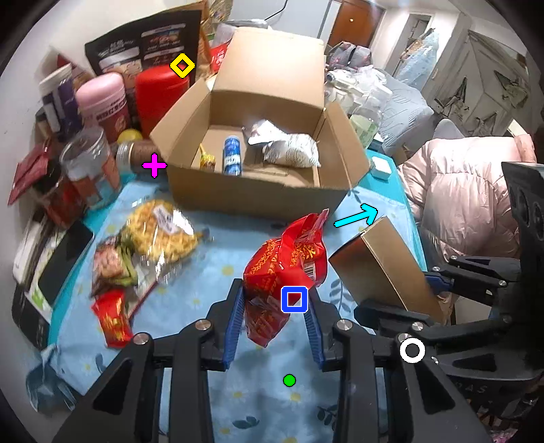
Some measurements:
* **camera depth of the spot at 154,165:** 28 centimeters.
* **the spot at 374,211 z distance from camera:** 36 centimeters.
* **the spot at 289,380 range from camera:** 20 centimeters.
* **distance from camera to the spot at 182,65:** 26 centimeters.
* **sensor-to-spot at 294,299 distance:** 10 centimeters.
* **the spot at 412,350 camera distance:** 6 centimeters.
